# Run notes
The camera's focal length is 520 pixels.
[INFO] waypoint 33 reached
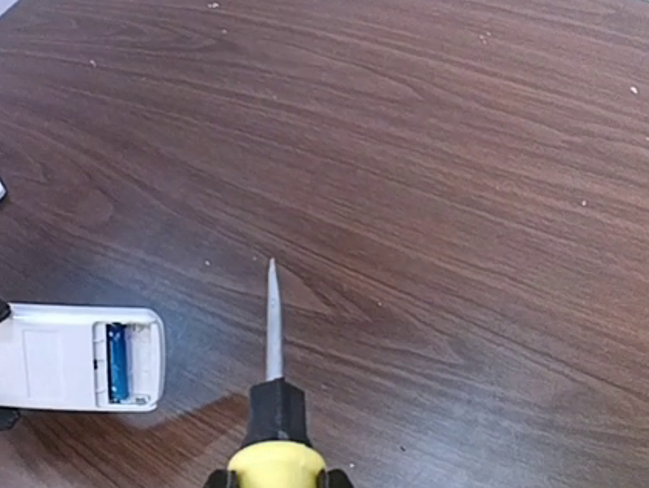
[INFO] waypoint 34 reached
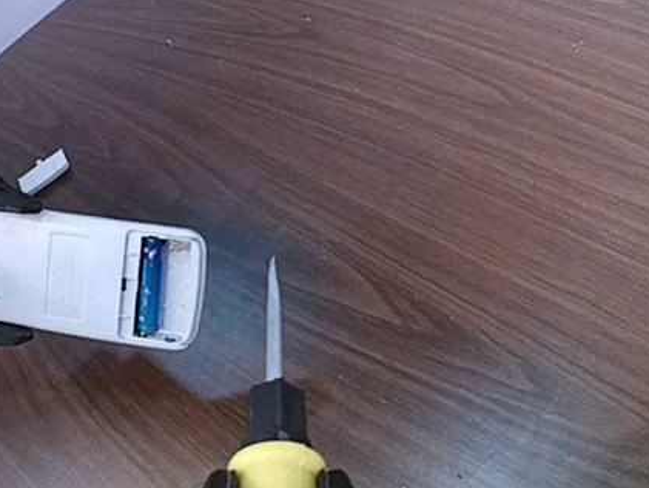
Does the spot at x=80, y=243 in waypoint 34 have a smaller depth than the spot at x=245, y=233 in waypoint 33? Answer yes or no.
yes

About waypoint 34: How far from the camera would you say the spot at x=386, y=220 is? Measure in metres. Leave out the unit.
0.322

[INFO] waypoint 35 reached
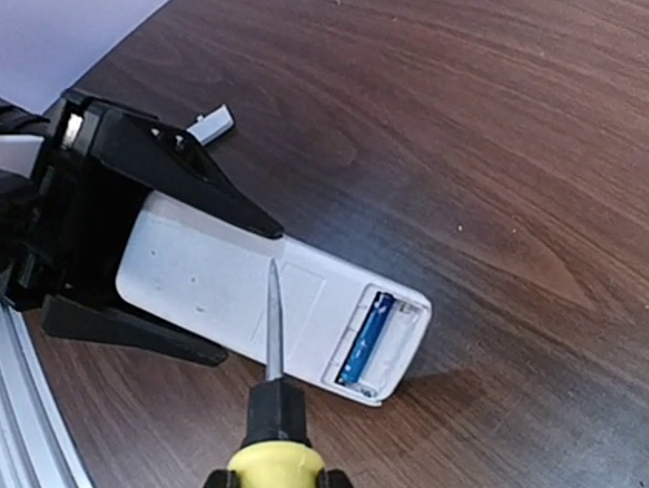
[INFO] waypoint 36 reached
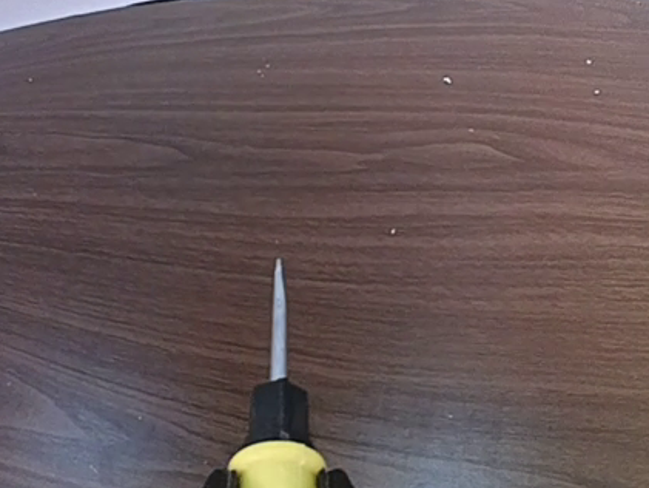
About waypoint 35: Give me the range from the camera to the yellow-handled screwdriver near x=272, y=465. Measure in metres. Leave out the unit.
0.086

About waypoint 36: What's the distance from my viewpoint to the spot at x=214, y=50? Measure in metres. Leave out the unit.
0.409

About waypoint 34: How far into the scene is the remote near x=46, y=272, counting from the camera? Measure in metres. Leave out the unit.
0.202

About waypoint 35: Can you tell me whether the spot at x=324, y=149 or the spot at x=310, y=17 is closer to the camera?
spot at x=324, y=149

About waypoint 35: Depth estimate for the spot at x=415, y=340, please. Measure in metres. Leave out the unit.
0.218

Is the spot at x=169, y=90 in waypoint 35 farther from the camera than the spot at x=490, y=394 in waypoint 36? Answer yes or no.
yes

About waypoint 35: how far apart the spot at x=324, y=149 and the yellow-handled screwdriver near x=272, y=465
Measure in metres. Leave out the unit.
0.297

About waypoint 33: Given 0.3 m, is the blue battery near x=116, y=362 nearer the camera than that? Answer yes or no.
yes

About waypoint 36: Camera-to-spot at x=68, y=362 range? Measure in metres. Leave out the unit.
0.243

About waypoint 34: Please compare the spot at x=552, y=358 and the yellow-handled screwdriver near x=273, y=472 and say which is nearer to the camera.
yellow-handled screwdriver near x=273, y=472

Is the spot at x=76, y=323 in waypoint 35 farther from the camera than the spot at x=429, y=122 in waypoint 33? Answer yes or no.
no

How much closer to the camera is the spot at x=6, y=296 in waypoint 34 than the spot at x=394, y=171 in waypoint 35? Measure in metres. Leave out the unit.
0.131

